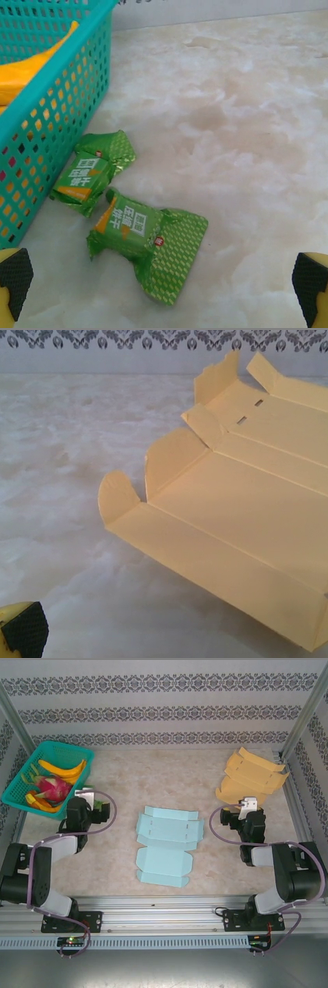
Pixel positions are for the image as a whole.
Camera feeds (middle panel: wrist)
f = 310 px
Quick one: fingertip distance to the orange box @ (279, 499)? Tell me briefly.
18.4 centimetres from the fingertips.

